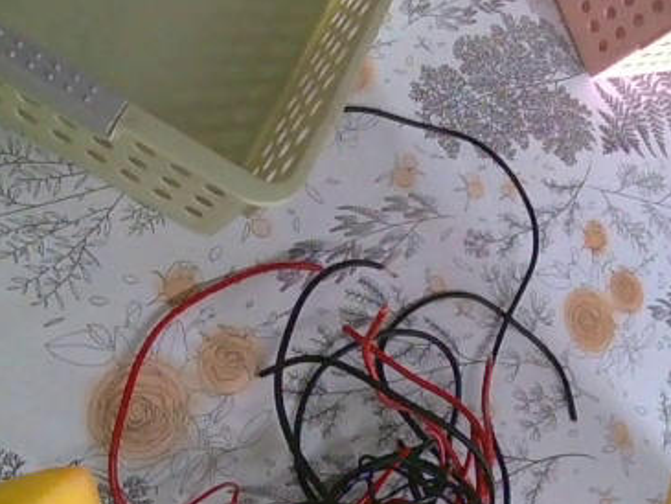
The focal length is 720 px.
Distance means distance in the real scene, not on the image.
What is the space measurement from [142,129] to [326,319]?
139 mm

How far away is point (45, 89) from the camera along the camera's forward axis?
22.9 cm

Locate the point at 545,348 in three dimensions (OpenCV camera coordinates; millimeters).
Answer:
(116, 53, 391)

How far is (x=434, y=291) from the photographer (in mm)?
372

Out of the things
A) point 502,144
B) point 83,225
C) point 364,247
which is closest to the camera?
point 83,225

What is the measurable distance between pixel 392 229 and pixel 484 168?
79mm

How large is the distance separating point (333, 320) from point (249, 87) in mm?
121

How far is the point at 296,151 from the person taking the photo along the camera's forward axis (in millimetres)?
273

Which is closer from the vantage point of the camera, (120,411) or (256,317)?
(120,411)

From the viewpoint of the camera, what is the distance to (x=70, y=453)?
276mm

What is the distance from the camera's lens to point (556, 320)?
0.40 metres

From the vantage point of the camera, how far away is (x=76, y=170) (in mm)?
307

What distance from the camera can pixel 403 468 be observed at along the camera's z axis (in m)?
0.30

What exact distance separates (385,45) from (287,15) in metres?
0.06

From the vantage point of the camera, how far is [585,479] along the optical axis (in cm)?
38.1

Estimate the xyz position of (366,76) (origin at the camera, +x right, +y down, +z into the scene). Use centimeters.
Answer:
(1.8, -9.7, 39.3)

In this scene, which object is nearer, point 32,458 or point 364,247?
point 32,458

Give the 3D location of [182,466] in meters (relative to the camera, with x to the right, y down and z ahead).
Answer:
(-0.061, 0.086, 0.293)

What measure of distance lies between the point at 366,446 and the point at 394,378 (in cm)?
3.6

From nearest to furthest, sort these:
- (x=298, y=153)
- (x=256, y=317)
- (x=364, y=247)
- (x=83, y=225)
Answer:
(x=298, y=153)
(x=83, y=225)
(x=256, y=317)
(x=364, y=247)

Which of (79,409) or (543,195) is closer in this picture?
(79,409)

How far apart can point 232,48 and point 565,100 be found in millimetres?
229

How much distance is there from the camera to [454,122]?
16.26 inches
